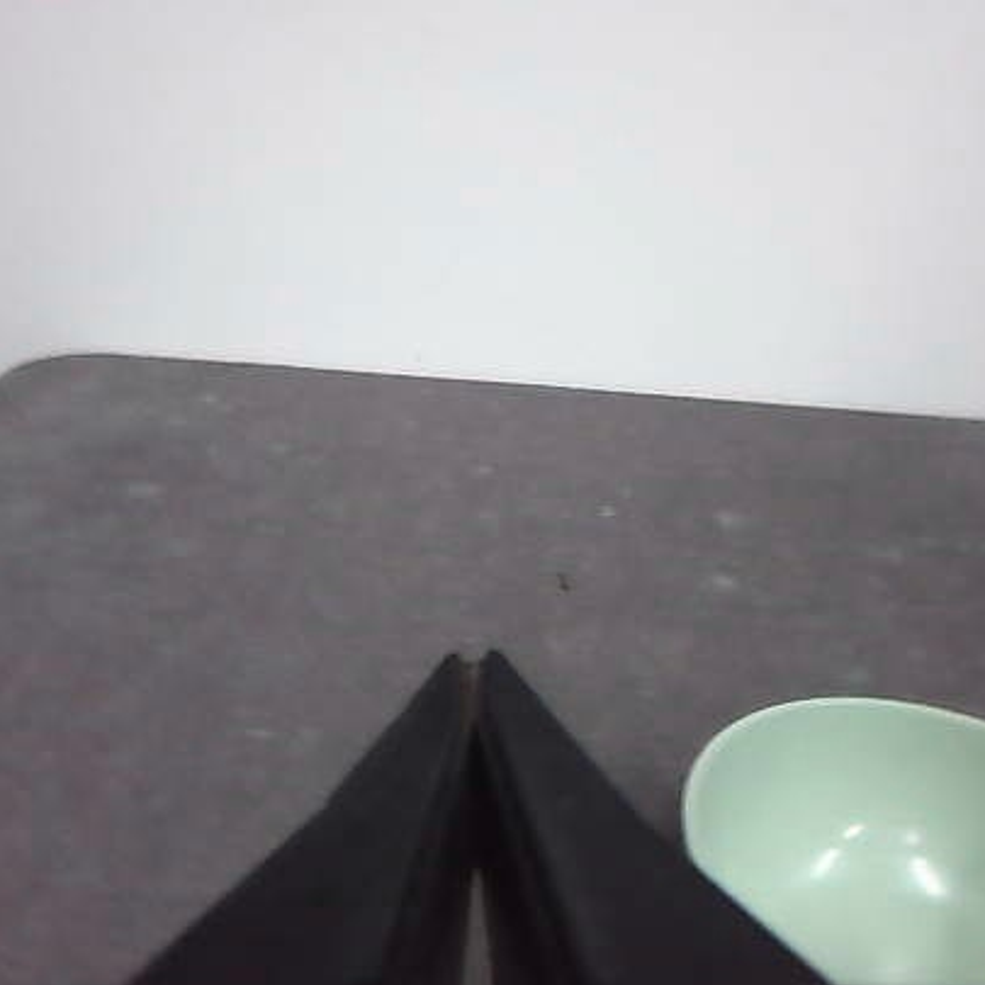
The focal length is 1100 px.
<question>I need to know whether the green bowl at column 922, row 847 is less than 20cm from the hand's fingertips. Write 1 for yes and 0 for no.</question>
<answer>0</answer>
